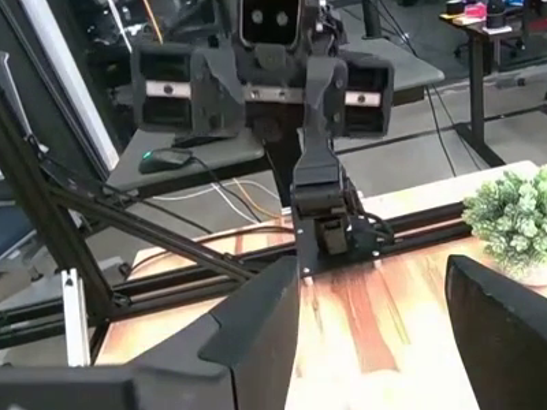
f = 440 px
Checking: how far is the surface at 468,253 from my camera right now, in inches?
approximately 24.2 in

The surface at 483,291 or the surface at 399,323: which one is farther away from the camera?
the surface at 399,323

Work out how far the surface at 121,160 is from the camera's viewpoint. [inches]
approximately 43.3 in

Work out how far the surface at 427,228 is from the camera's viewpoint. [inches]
approximately 26.6 in

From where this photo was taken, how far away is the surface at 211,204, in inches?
approximately 95.9 in

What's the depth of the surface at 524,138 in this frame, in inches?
approximately 98.5 in

